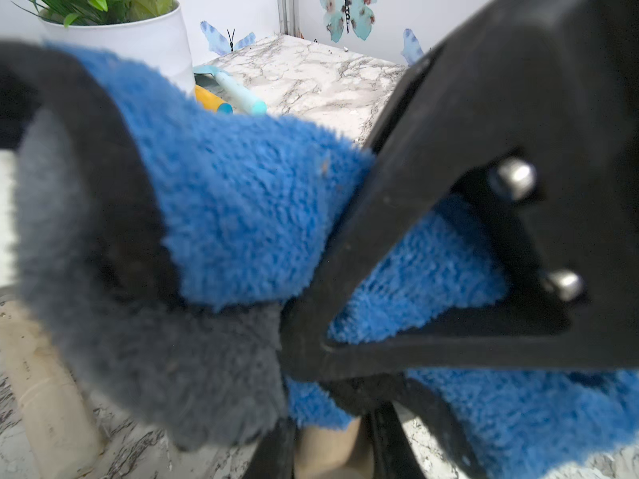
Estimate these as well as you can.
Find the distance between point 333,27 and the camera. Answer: ~24.5 inches
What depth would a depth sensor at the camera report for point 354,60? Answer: ~21.1 inches
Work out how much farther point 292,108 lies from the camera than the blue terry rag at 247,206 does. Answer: ~14.3 inches
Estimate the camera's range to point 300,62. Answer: ~20.6 inches
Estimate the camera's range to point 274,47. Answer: ~22.6 inches
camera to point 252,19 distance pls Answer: ~23.0 inches
